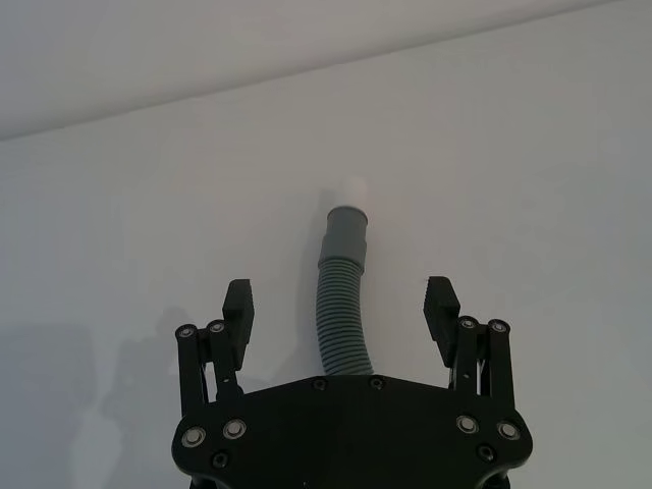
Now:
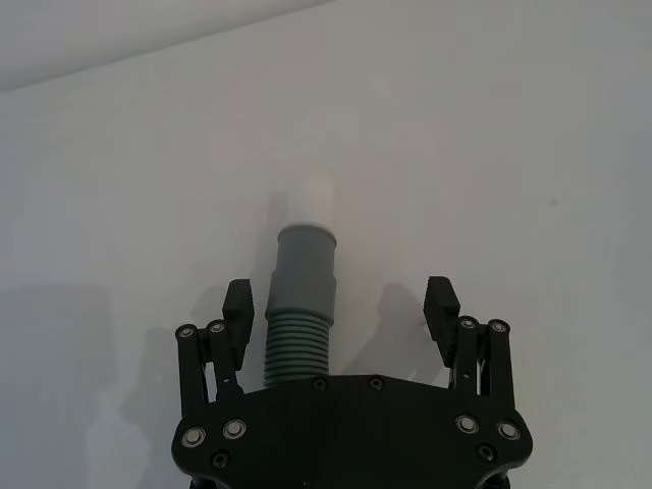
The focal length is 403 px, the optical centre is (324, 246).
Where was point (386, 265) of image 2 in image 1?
[400, 247]
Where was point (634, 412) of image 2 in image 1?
[569, 351]
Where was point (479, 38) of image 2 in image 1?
[481, 92]
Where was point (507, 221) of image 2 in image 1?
[491, 223]
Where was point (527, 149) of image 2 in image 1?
[510, 174]
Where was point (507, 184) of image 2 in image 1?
[493, 198]
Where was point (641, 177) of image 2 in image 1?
[594, 197]
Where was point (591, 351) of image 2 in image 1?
[543, 312]
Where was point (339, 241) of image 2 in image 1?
[367, 230]
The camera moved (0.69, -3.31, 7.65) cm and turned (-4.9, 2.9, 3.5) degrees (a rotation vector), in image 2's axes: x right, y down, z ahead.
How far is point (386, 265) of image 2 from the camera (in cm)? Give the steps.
Match in image 1: (400, 247)
Lens distortion: small
Corrected for the turn = (400, 247) rotated by (4.9, -2.9, -3.5) degrees = (378, 209)
Disparity in y = 209 - 265 = -56 px
Pixels from centre = 209 - 246 = -37 px
Depth = (focal length * move down - pixels from centre * move ahead) / disparity = (403 * (-3.31) - (-37) * 7.65) / (-56) = (-1333.93 - (-283.05)) / (-56) = -1050.88 / (-56) = 18.8 cm
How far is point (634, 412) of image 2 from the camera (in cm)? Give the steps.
Match in image 1: (569, 351)
Lens distortion: small
Corrected for the turn = (569, 351) rotated by (4.9, -2.9, -3.5) degrees = (543, 299)
Disparity in y = 299 - 412 = -113 px
Pixels from centre = 299 - 246 = 53 px
Depth = (focal length * move down - pixels from centre * move ahead) / disparity = (403 * (-3.31) - 53 * 7.65) / (-113) = (-1333.93 - 405.45) / (-113) = -1739.38 / (-113) = 15.4 cm
